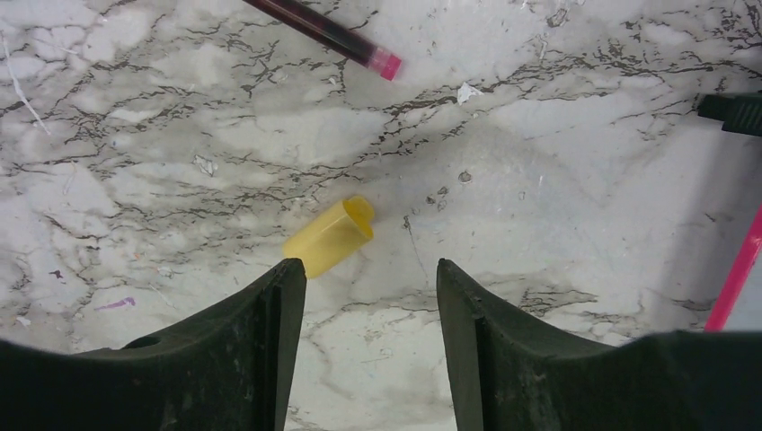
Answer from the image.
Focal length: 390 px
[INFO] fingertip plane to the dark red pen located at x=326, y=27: 7.0cm
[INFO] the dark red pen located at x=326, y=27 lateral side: left
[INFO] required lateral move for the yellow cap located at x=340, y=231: left
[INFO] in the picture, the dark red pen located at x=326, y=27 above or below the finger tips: above
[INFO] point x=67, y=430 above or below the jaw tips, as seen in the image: below
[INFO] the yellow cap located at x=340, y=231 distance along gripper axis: 2.8cm
